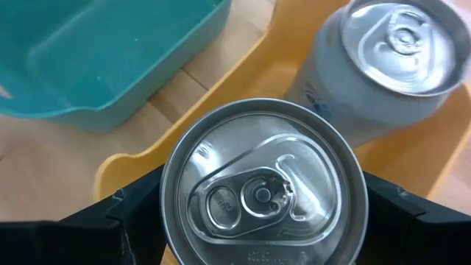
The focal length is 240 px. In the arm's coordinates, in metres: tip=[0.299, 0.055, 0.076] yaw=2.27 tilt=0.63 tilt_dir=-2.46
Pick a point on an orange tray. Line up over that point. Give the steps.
Orange tray: pixel (409, 157)
Going straight down, the gripper lands at: (259, 173)
Gap right in the image ≈ 0.107 m
Gap up in the image ≈ 0.016 m
Image right, in the arm's axes = (cos(yaw), sin(yaw)) = (cos(2.27), sin(2.27)) = (-0.644, 0.765)
Image up, in the arm's axes = (-sin(yaw), cos(yaw)) = (-0.765, -0.644)
Move = gap right × image right + gap up × image up = 0.107 × (-0.644, 0.765) + 0.016 × (-0.765, -0.644) = (-0.081, 0.072) m
New position = tip + move = (0.299, 0.055) + (-0.081, 0.072) = (0.218, 0.127) m
Distance to move = √((-0.081)² + 0.072²) = 0.108 m
Lined up to begin with (within 0.02 m)? 0.108 ≥ 0.02, so no
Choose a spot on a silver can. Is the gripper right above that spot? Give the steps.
Silver can: pixel (381, 72)
Going straight down, the gripper lands at: (259, 173)
Gap right in the image ≈ 0.045 m
Gap up in the image ≈ 0.037 m
Image right, in the arm's axes = (cos(yaw), sin(yaw)) = (cos(2.27), sin(2.27)) = (-0.644, 0.765)
Image up, in the arm's axes = (-sin(yaw), cos(yaw)) = (-0.765, -0.644)
Move = gap right × image right + gap up × image up = 0.045 × (-0.644, 0.765) + 0.037 × (-0.765, -0.644) = (-0.057, 0.011) m
New position = tip + move = (0.299, 0.055) + (-0.057, 0.011) = (0.242, 0.066) m
Distance to move = √((-0.057)² + 0.011²) = 0.058 m
Lined up (within 0.02 m)? 0.058 ≥ 0.02, so no
